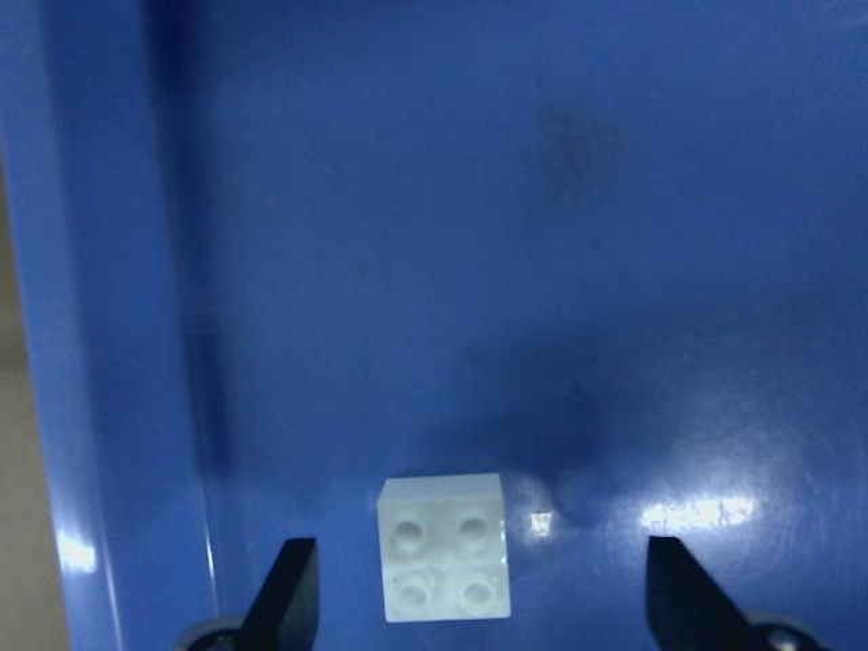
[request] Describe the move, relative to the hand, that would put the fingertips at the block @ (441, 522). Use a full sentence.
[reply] Along the gripper's own axes, the block @ (441, 522) is offset from the fingertips by 0.4 inches left, 0.4 inches up and 0.1 inches back.
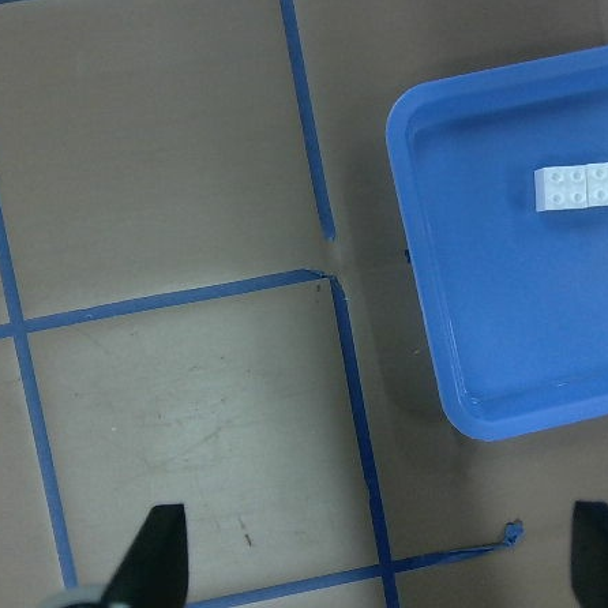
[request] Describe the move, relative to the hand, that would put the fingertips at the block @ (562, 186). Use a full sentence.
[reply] Along the gripper's own axes, the block @ (562, 186) is offset from the fingertips by 6.1 inches right, 3.7 inches up and 12.8 inches forward.
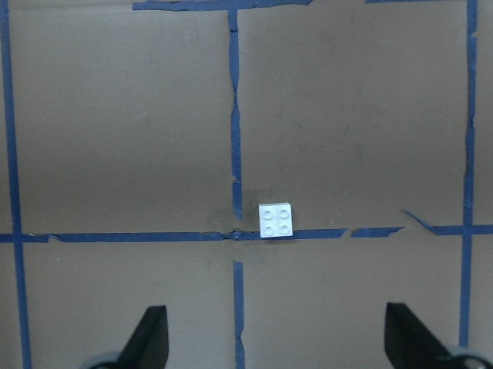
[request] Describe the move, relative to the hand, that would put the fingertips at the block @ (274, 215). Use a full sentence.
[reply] Along the gripper's own axes, the block @ (274, 215) is offset from the fingertips by 0.5 inches right, 0.2 inches up and 7.7 inches forward.
